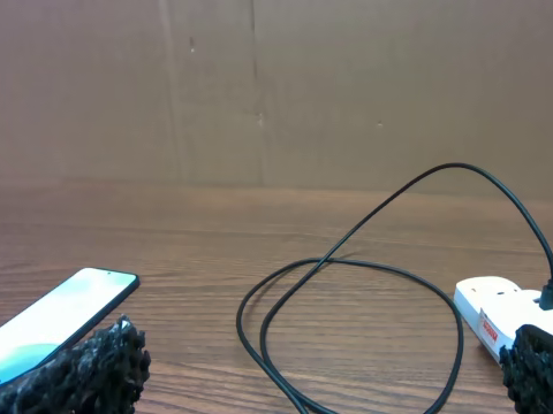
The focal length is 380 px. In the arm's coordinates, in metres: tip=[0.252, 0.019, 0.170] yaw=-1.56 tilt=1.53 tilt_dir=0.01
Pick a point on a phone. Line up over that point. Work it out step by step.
Phone: pixel (46, 324)
Going straight down, the gripper lands: below the image
Offset right in the image: about -0.260 m
Offset up in the image: about 0.184 m
Image right, in the arm's axes = (cos(yaw), sin(yaw)) = (cos(-1.56), sin(-1.56)) = (0.011, -1.000)
Image up, in the arm's axes = (-sin(yaw), cos(yaw)) = (1.000, 0.011)
Move = offset right * image right + offset up * image up = -0.260 * (0.011, -1.000) + 0.184 * (1.000, 0.011) = (0.181, 0.262) m
New position = tip + move = (0.252, 0.019) + (0.181, 0.262) = (0.433, 0.281) m
Distance to move = sqrt(0.181^2 + 0.262^2) = 0.318 m
Already lined up (within 0.02 m)? 0.318 >= 0.02, so no
